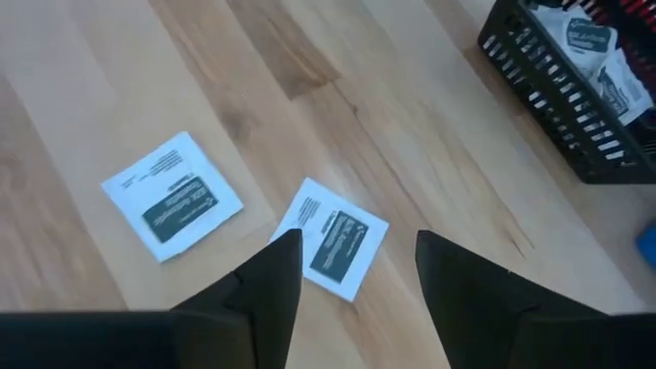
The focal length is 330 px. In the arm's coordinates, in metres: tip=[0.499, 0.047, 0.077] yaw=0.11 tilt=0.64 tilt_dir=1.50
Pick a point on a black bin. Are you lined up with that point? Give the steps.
Black bin: pixel (607, 149)
Spot straight below the gripper: (329, 257)
Gap right in the image ≈ 0.162 m
Gap up in the image ≈ 0.064 m
Image right, in the arm's axes = (cos(yaw), sin(yaw)) = (cos(0.11), sin(0.11)) = (0.994, 0.110)
Image up, in the arm's axes = (-sin(yaw), cos(yaw)) = (-0.110, 0.994)
Move = gap right × image right + gap up × image up = 0.162 × (0.994, 0.110) + 0.064 × (-0.110, 0.994) = (0.154, 0.081) m
New position = tip + move = (0.499, 0.047) + (0.154, 0.081) = (0.653, 0.128) m
Distance to move = √(0.154² + 0.081²) = 0.174 m
Lined up (within 0.02 m)? 0.174 ≥ 0.02, so no
